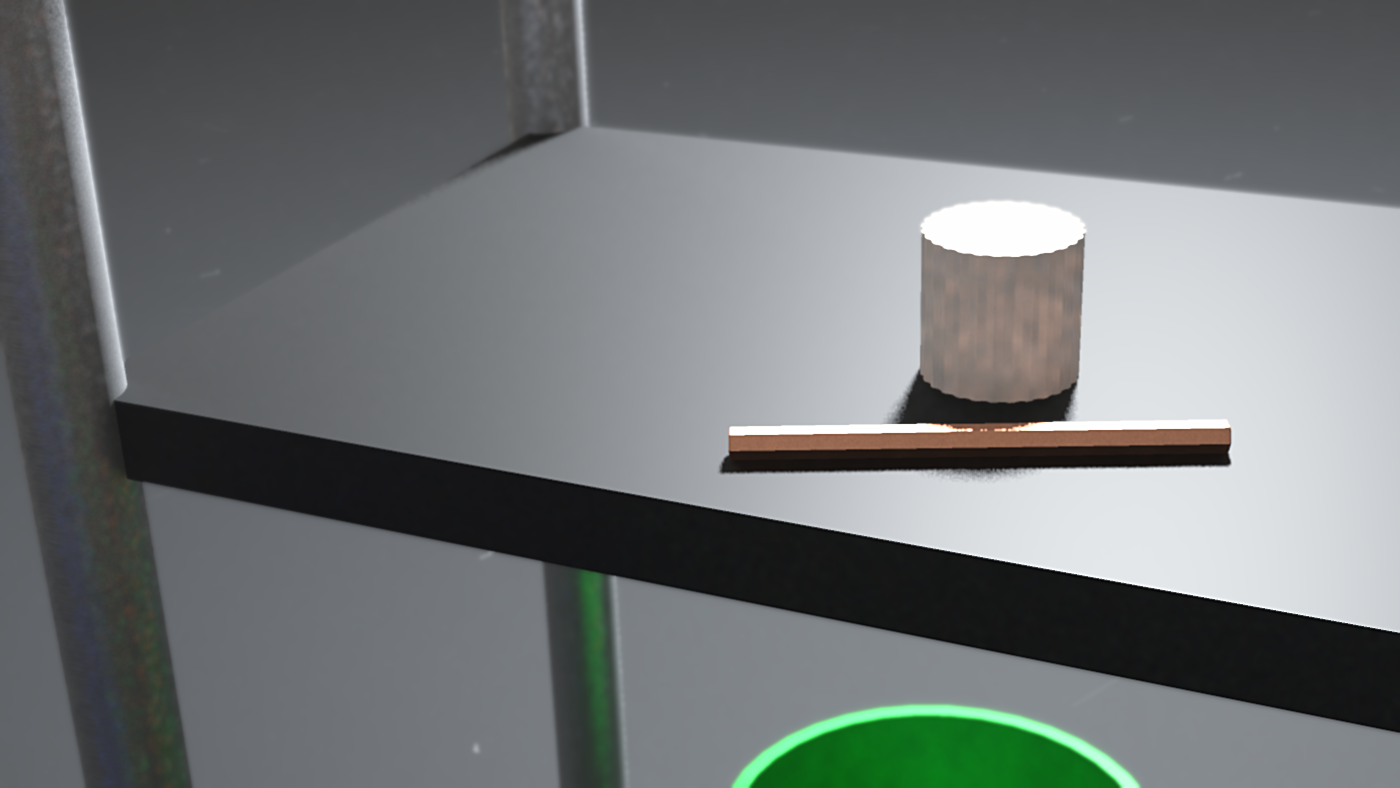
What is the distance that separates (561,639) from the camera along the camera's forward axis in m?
0.531

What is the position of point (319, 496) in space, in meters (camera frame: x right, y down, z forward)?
(-0.062, 0.017, 0.329)

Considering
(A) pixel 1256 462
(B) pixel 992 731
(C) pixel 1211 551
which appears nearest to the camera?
(C) pixel 1211 551

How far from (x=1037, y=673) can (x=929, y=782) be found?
19.8 centimetres

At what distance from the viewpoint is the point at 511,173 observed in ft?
1.465

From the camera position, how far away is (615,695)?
0.541m

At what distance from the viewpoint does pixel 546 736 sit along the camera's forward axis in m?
0.638

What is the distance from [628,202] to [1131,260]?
0.106m

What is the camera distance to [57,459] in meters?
0.339

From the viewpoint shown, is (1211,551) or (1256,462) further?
(1256,462)

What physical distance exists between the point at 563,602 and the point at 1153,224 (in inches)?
7.75

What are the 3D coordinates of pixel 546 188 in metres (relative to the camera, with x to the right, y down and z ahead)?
(-0.033, -0.044, 0.436)

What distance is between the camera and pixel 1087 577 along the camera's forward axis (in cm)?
27.4

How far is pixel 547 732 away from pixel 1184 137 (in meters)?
0.691

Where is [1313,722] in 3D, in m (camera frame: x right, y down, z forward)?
(0.190, 0.102, 0.630)

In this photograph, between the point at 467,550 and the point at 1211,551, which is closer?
the point at 1211,551

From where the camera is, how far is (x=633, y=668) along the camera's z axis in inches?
26.51

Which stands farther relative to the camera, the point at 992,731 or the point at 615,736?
the point at 615,736

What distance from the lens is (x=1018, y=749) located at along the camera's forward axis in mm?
461

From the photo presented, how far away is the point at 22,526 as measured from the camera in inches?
30.86

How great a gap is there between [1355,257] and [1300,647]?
0.137 m

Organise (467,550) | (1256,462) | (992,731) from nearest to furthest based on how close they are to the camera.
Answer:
(1256,462), (992,731), (467,550)

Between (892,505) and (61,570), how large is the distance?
0.148 m
